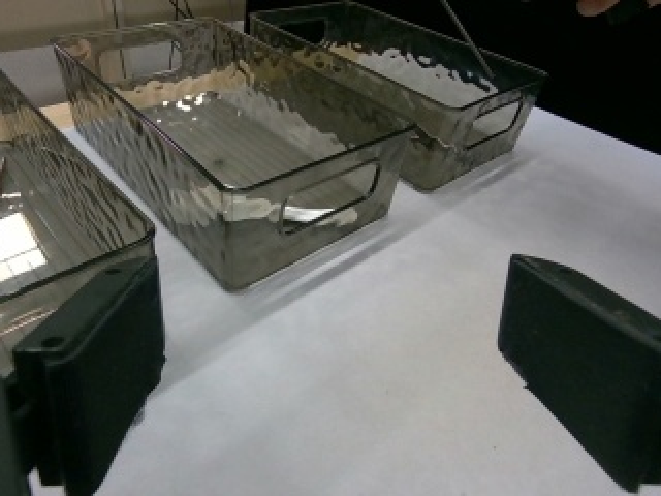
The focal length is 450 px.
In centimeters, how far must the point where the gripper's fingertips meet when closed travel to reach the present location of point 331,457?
12.8

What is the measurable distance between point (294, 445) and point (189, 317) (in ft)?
0.310

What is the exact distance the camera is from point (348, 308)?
0.276 m

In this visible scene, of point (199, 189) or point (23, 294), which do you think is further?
point (199, 189)

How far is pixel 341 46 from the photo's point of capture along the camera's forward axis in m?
0.573

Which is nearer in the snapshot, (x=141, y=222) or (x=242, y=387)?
(x=141, y=222)

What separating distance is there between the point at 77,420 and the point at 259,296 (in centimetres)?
21.2

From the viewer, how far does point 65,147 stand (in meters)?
0.241

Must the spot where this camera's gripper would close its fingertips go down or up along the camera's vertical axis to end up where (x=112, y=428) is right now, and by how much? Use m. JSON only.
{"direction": "down", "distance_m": 0.022}

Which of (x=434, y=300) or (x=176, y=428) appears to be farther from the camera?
(x=434, y=300)

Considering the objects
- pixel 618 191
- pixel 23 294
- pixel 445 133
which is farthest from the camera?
pixel 618 191

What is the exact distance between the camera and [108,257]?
176 millimetres

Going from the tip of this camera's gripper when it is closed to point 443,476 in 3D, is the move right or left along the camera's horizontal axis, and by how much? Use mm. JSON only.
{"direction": "right", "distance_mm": 50}

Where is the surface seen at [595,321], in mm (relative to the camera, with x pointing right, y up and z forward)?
(43, -12, 76)

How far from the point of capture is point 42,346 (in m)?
0.061

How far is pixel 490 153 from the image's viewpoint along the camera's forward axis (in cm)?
43.0

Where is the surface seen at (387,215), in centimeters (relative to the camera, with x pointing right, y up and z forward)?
(4.4, 2.5, 35.5)

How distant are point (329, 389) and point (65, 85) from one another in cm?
33.2

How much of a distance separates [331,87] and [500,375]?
237 millimetres

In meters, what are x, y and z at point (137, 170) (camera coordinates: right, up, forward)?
(-0.137, 0.055, 0.308)

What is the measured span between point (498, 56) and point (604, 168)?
0.506 ft

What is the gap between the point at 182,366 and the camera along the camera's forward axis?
22.9 cm

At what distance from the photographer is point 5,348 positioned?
0.697 ft

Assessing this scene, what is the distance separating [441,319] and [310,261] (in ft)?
0.298

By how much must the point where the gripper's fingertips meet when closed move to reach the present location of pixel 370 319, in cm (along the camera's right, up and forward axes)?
(2.3, -3.5, 15.9)

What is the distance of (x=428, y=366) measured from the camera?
0.830 feet

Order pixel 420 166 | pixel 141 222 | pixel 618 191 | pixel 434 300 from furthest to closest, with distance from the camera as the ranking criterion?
pixel 618 191 → pixel 420 166 → pixel 434 300 → pixel 141 222
